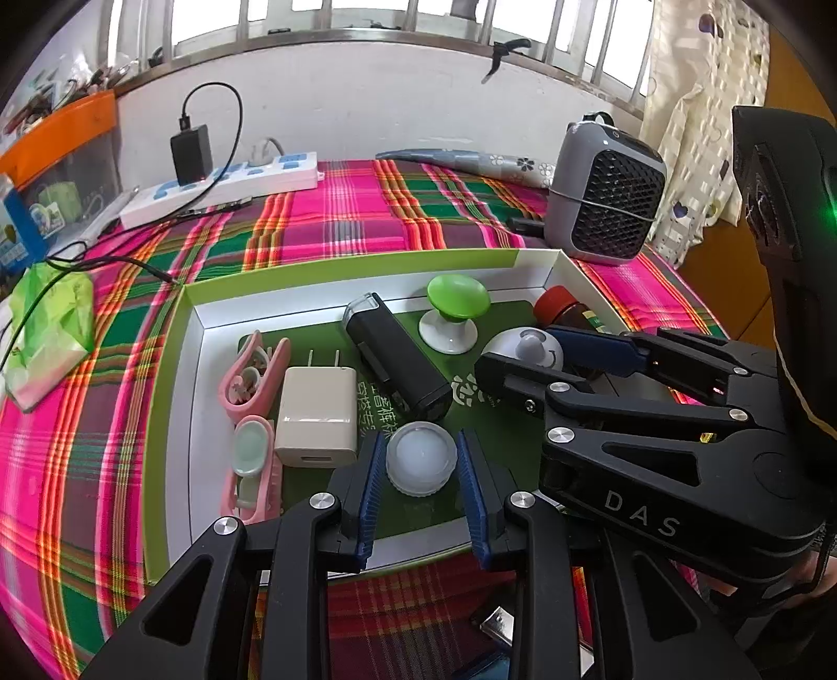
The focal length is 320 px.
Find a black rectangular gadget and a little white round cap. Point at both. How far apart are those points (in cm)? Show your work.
Black rectangular gadget: pixel (395, 364), depth ≈ 13.3 cm
Little white round cap: pixel (421, 459), depth ≈ 11.4 cm
Gap in the image plane ≈ 3.6 cm
Depth gap = 13.3 − 11.4 = 1.9 cm
Distance = √(gap in the image plane² + depth gap²) = √(3.6² + 1.9²) = 4.1 cm
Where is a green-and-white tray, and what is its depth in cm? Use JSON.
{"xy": [191, 398], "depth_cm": 13.3}
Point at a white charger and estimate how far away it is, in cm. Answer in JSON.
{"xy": [317, 416], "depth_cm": 11.9}
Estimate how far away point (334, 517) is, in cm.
7.3
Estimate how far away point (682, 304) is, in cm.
26.2
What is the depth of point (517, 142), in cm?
52.0
